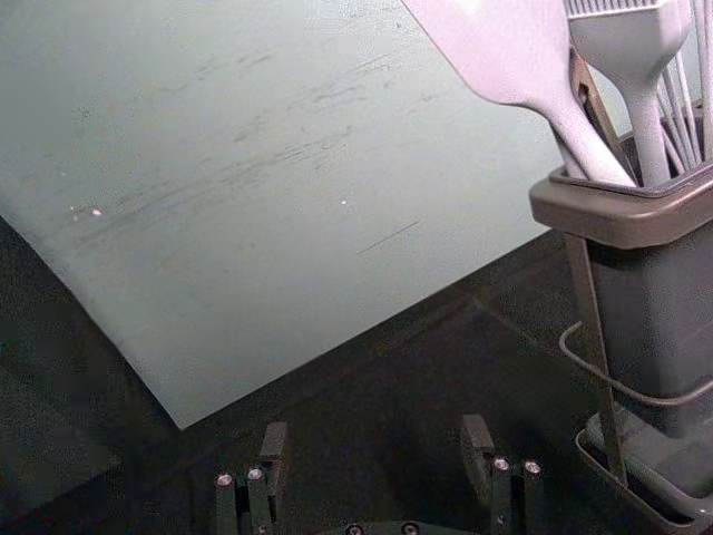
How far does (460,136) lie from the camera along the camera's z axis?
733 mm

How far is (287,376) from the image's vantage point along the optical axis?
441 mm

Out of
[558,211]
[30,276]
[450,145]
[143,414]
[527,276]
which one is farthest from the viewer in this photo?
[450,145]

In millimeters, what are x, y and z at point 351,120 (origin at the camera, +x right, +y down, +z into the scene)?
(-10, -212, 664)

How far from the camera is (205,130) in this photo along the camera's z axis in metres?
0.601

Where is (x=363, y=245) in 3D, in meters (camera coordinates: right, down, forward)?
(0.009, -0.025, 0.740)

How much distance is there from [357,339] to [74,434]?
424mm

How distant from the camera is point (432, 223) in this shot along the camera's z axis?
2.530 feet

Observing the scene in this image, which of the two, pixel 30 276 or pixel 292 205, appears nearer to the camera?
pixel 30 276

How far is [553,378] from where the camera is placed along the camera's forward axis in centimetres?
33.0

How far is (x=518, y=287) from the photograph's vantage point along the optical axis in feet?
1.422

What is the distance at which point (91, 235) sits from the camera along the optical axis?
1.955ft

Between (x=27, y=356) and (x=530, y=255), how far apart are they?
0.613 meters

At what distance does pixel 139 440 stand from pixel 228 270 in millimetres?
280

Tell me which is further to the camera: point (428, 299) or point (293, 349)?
point (293, 349)

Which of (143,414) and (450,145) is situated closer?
(143,414)

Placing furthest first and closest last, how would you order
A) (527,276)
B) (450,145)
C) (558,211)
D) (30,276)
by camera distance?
(450,145) → (30,276) → (527,276) → (558,211)

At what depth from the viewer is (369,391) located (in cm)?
38.4

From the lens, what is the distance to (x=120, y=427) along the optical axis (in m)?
0.620

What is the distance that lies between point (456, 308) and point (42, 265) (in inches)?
20.43

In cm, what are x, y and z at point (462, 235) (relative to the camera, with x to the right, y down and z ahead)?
(19.0, -4.6, 80.1)

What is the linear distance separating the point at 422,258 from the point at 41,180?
578mm

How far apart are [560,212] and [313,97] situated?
52.3 centimetres
